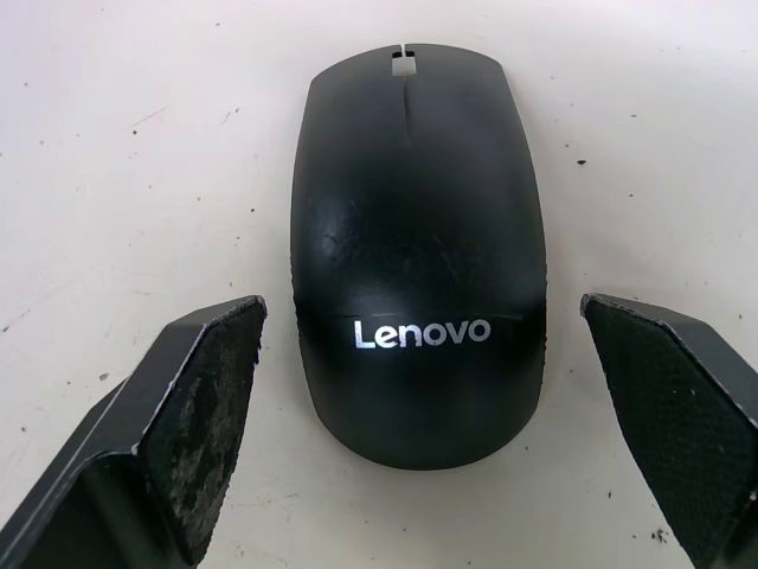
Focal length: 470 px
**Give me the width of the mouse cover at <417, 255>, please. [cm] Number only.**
5.4

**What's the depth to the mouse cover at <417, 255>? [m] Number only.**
0.092

